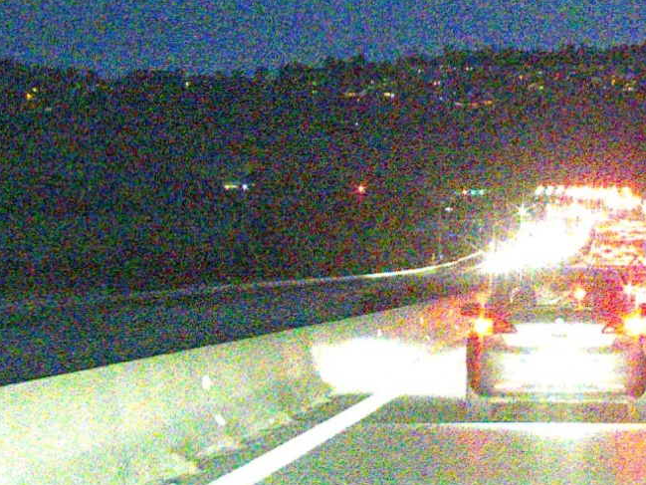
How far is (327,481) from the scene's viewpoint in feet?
75.7

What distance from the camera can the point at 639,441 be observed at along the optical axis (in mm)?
28193

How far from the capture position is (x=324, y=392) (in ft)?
113

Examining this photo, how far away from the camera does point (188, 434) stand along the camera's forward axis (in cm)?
2457

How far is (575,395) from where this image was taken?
30.7 meters

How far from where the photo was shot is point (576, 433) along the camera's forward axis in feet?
94.7

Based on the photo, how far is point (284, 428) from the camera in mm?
29959
